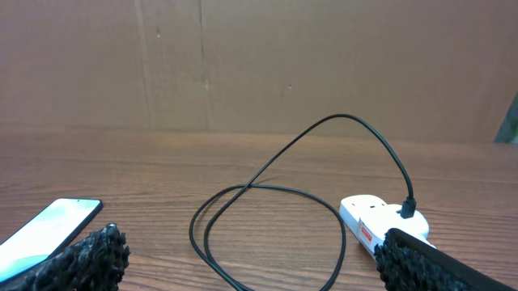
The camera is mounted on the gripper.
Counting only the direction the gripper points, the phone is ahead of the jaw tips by 7 inches.
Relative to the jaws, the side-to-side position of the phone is 11 inches left.
